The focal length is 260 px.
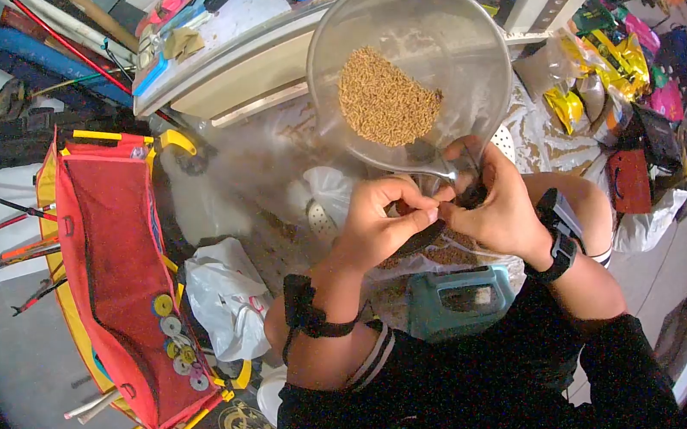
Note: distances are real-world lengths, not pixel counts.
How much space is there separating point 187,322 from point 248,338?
0.23 meters

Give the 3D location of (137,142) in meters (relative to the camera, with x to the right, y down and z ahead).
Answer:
(-0.691, -0.228, 0.656)

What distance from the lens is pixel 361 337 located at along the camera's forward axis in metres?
0.39

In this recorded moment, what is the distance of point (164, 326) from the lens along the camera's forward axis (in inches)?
22.92

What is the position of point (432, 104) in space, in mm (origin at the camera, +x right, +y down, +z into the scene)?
(98, -118, 258)

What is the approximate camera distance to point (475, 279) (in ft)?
2.14

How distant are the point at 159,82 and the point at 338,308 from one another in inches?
24.28

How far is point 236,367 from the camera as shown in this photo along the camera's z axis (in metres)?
0.83

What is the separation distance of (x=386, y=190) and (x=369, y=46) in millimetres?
159

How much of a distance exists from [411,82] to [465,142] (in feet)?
0.31

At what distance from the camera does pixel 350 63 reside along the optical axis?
236 millimetres

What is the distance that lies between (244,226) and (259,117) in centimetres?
40.5

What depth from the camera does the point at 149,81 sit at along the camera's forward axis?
44.5cm

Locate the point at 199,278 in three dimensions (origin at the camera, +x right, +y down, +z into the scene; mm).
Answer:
(-493, 229, 790)

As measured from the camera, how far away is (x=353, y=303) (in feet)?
0.93

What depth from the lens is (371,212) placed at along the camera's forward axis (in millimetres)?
244

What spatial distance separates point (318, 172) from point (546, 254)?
1.794 feet

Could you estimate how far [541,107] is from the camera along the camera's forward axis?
0.61 meters
